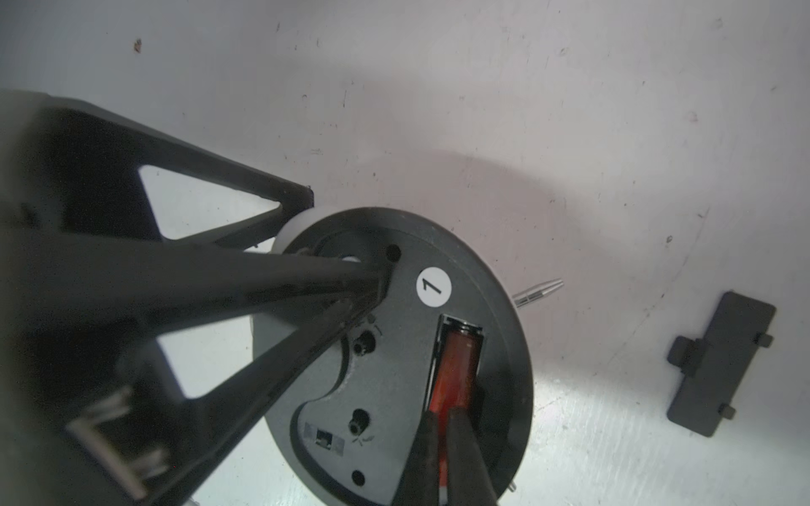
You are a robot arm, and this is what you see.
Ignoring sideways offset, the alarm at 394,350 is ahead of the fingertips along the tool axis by 1.6 centimetres.
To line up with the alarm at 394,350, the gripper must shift left.
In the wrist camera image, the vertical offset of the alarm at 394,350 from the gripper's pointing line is 1.6 centimetres up.
